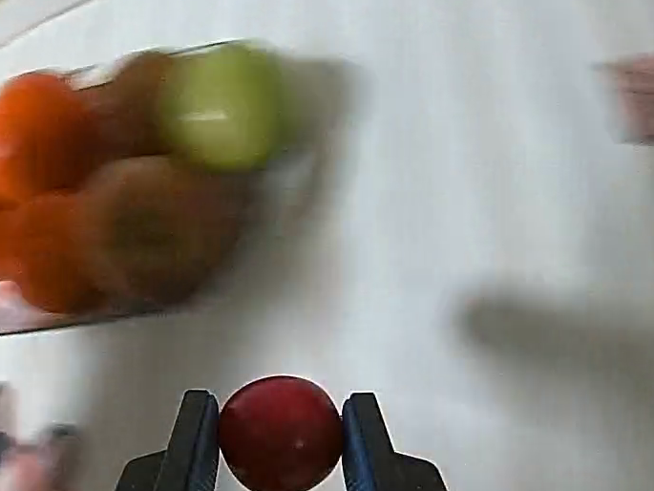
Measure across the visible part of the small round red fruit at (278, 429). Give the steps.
Physical size ≈ 2.6 cm
Edges: (254, 381), (308, 489)
Size in the image = √((308 − 254)² + (489 − 381)²) = 121 px
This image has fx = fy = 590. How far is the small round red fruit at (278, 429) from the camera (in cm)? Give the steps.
Depth = focal length × physical size ÷ size in the image = 590 × 2.6 ÷ 121 = 12.7 cm
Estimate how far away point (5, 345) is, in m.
0.334
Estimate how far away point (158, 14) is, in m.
0.402
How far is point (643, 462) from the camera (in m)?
0.175
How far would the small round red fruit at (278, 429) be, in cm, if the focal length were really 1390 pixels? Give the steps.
Depth = focal length × physical size ÷ size in the image = 1390 × 2.6 ÷ 121 = 29.9 cm
